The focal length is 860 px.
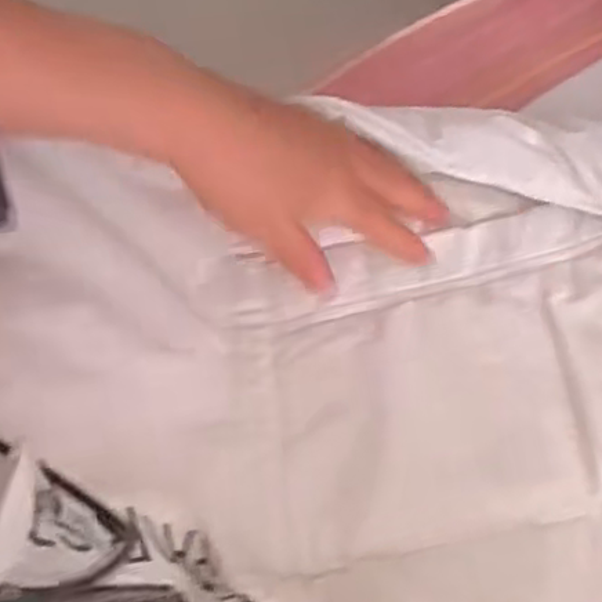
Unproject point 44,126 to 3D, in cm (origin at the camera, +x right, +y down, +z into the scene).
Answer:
(-10.6, -7.6, 38.5)

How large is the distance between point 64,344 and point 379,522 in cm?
17.8

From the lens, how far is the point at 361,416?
47.0cm

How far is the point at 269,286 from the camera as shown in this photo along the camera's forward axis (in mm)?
498

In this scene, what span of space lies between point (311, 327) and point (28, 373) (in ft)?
0.490

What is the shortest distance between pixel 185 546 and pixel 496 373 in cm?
17.6

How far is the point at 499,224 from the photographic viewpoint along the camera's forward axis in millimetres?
497

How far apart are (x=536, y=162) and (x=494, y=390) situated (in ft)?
0.443

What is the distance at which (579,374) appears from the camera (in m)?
0.463

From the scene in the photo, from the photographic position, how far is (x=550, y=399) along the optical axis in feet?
1.502

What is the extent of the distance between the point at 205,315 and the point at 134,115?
0.135 metres

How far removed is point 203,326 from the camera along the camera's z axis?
486mm

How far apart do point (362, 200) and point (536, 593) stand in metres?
0.211

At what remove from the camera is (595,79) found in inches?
21.02

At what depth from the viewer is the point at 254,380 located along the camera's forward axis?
18.95 inches

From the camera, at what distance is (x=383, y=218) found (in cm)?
44.6

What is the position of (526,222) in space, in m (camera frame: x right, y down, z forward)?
(0.134, -0.046, 0.495)

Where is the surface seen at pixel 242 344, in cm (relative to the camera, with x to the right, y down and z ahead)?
(-3.0, 2.2, 49.1)
